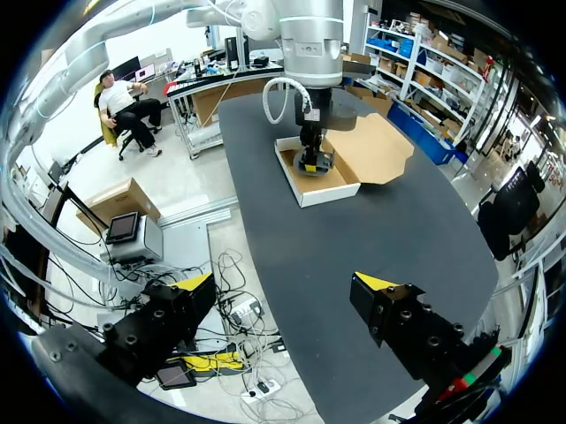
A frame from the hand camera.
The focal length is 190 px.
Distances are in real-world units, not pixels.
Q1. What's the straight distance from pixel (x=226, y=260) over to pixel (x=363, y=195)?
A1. Close to 92.3 cm.

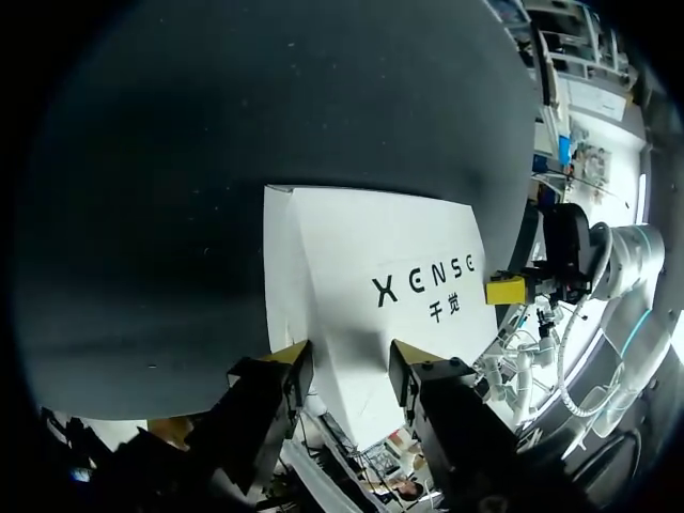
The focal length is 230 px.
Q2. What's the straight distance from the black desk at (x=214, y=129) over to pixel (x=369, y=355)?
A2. Close to 15.9 cm.

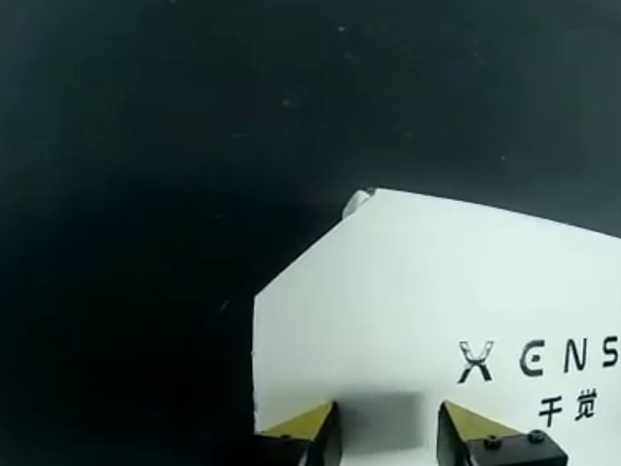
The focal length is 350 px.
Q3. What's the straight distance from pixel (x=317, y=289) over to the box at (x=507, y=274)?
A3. Close to 7.5 cm.

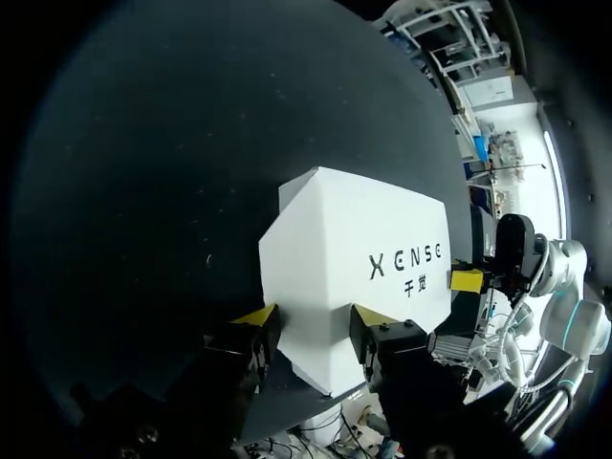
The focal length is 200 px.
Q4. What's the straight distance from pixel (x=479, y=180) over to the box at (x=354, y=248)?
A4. Close to 439.4 cm.

